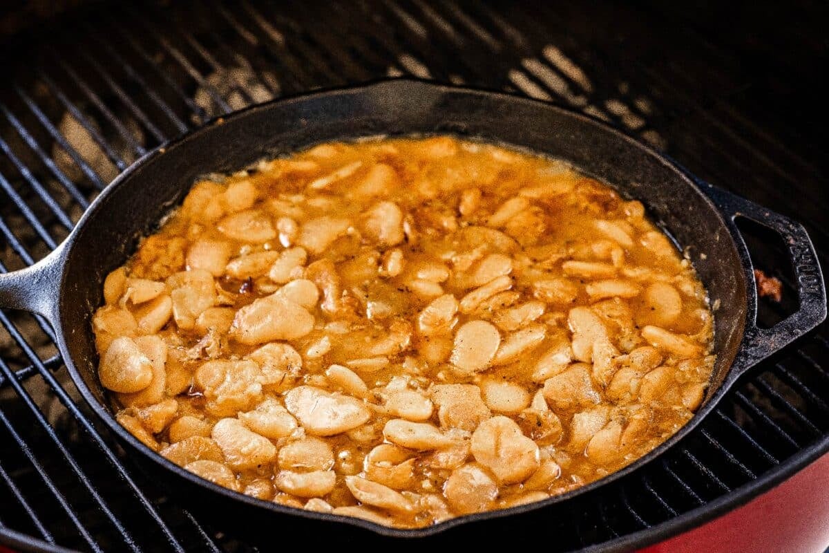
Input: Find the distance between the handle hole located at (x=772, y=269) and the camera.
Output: 648 millimetres
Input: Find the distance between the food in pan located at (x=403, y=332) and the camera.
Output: 560 millimetres
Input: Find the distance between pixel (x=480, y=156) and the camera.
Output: 643 millimetres
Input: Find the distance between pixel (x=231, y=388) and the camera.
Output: 541 millimetres
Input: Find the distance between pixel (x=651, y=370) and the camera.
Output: 550 millimetres
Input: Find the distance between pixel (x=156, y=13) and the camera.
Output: 791 millimetres
